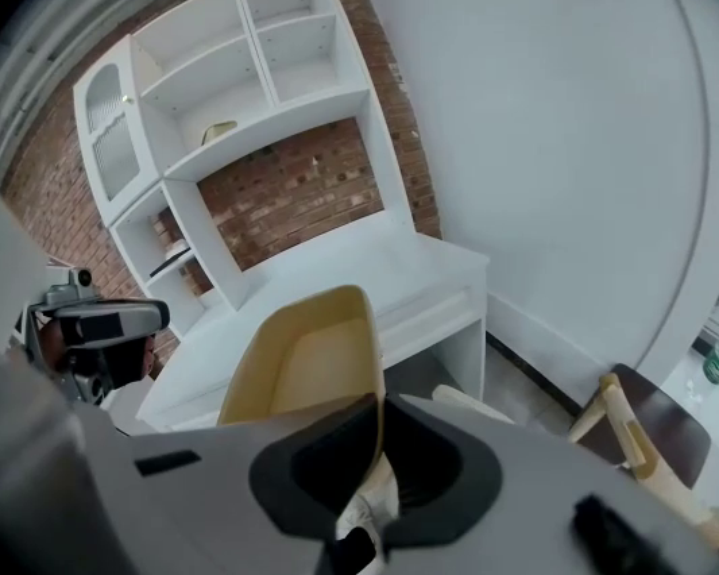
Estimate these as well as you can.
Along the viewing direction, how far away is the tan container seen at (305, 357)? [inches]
Roughly 7.6 in.
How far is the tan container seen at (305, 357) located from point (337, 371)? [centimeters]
It comes to 4.4 cm.
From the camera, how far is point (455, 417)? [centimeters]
Somewhere near 7.1 cm.
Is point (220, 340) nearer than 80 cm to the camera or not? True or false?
True
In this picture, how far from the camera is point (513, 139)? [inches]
About 18.1 in.
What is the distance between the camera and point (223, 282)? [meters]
About 0.669 m.
